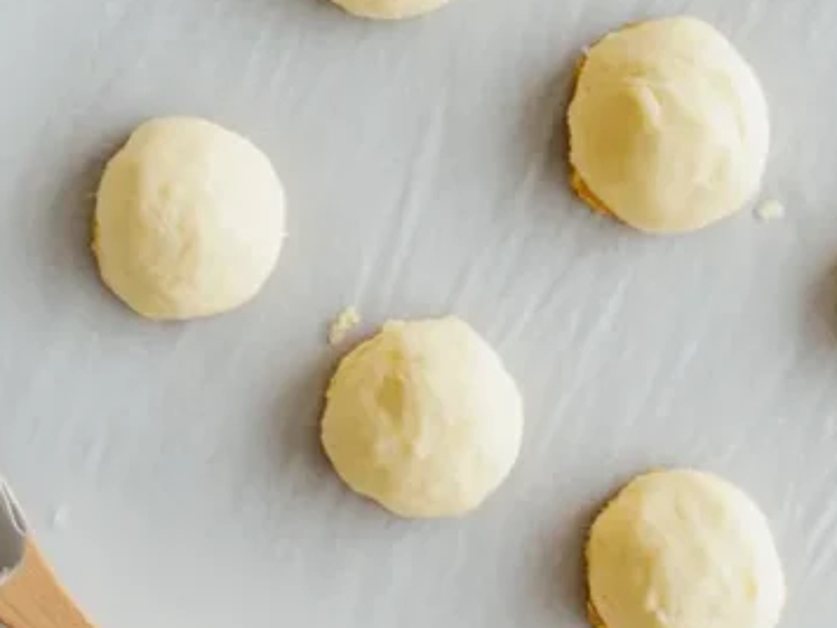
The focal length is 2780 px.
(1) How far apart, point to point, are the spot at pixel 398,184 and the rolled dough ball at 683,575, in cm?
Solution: About 9.0 cm.
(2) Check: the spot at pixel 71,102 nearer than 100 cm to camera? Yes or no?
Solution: Yes
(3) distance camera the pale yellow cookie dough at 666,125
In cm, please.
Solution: The depth is 51.5 cm.
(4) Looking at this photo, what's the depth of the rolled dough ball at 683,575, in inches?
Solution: 20.3 in, roughly.
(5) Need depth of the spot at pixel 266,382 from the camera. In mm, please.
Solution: Depth: 533 mm.
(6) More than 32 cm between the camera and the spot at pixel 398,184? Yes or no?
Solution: Yes
